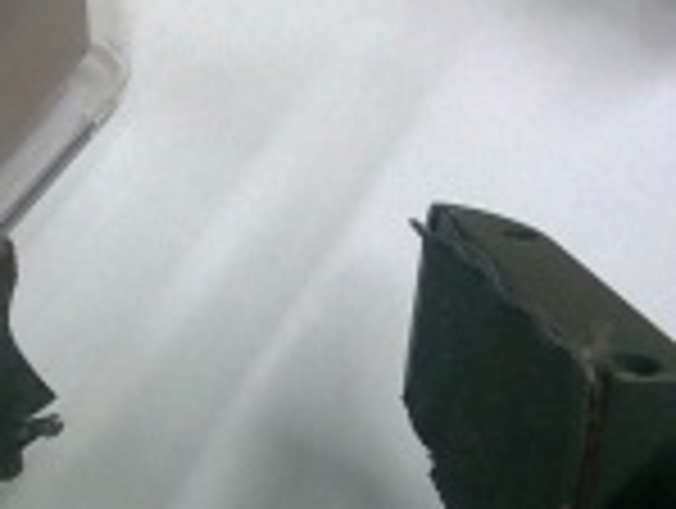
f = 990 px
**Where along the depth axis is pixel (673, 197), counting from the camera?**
0.153 metres

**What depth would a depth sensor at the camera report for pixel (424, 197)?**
0.146 metres

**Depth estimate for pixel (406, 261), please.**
0.139 metres

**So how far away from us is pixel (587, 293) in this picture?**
0.082 metres

